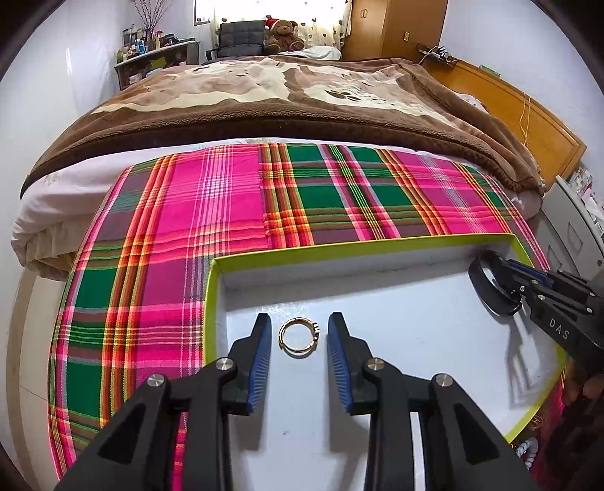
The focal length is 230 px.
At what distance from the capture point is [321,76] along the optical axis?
816 millimetres

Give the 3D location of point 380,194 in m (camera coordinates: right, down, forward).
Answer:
(0.081, -0.065, 0.213)

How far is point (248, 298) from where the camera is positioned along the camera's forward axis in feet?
0.451

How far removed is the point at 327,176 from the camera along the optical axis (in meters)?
0.218

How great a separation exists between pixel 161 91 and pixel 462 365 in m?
0.887

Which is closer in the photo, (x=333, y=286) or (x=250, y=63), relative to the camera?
(x=333, y=286)

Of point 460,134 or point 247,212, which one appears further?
point 460,134

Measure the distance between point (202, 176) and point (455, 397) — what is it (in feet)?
0.807

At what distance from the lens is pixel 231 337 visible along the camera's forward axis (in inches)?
4.87

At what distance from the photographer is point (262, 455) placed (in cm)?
8.7

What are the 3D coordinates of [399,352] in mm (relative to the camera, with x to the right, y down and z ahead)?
(62, 56, 125)

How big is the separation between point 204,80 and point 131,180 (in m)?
0.742

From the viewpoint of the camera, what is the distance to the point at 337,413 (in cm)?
10.3

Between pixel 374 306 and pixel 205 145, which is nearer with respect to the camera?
pixel 374 306

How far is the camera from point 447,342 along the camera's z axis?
129 mm

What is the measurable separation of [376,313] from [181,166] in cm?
23.4

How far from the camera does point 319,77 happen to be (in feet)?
2.614
